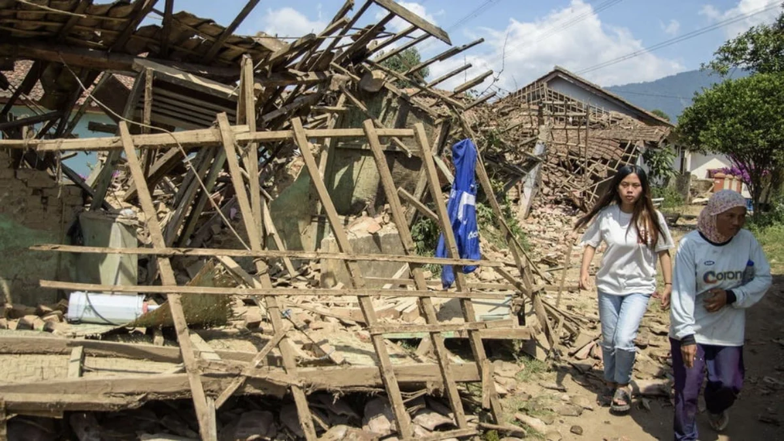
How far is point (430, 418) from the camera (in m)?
4.531
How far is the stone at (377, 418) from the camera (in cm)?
447.3
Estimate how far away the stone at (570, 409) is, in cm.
514.1
